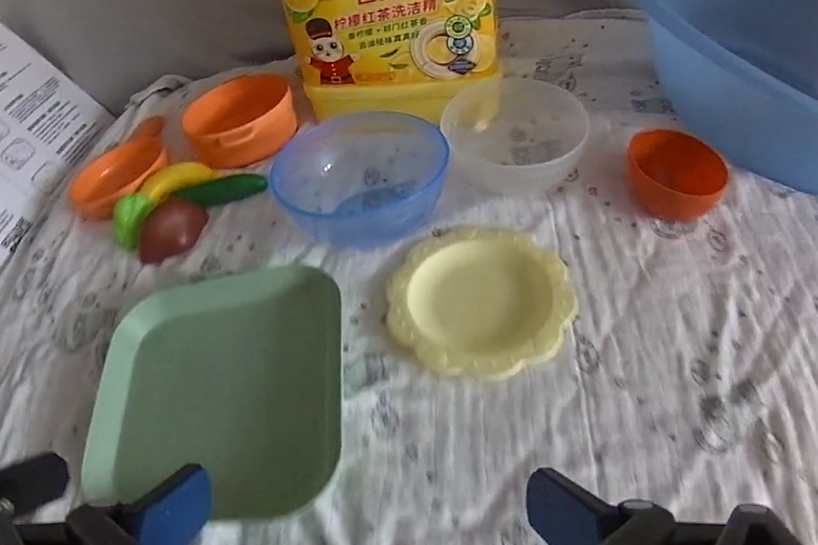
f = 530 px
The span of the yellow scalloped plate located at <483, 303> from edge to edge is 99 mm.
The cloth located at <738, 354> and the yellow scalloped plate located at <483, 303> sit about 141 mm from each other.
